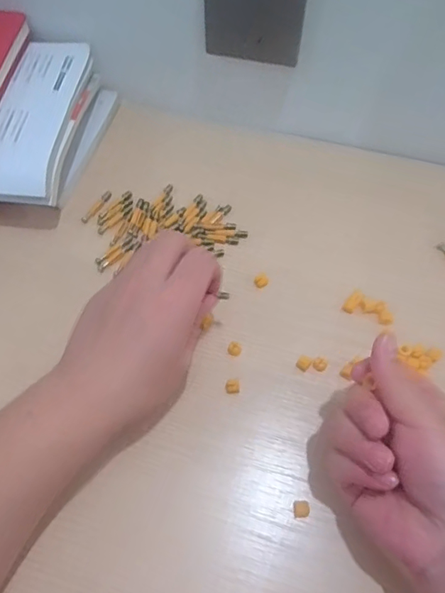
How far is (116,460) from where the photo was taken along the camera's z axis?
0.352m

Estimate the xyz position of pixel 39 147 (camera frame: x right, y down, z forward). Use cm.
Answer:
(-15.9, -12.9, 41.3)

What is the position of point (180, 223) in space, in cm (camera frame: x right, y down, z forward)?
(-3.9, -6.9, 44.6)

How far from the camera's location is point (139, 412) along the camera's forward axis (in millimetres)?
317

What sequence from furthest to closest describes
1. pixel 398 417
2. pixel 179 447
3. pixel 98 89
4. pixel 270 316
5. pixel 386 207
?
pixel 98 89, pixel 386 207, pixel 270 316, pixel 179 447, pixel 398 417

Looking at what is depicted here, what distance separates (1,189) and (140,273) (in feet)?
0.589

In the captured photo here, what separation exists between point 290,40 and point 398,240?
201 millimetres

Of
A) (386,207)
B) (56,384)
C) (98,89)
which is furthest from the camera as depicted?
(98,89)

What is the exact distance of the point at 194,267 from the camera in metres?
0.329

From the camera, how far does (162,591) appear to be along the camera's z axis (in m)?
0.318

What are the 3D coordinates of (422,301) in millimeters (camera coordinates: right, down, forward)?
(169, 4, 406)

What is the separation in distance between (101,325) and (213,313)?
0.111 meters

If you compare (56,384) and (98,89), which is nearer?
(56,384)

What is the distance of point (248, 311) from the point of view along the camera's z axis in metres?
0.408

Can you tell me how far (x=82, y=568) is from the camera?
321mm

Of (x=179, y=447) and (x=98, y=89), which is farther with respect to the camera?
(x=98, y=89)

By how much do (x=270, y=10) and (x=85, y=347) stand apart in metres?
0.313

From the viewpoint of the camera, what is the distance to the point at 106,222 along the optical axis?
0.453 m

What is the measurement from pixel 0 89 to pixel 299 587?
47.6cm

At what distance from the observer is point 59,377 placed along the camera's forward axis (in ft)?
1.026

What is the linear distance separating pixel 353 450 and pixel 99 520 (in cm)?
18.4

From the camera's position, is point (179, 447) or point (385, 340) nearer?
point (385, 340)

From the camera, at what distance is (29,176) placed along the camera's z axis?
408 millimetres
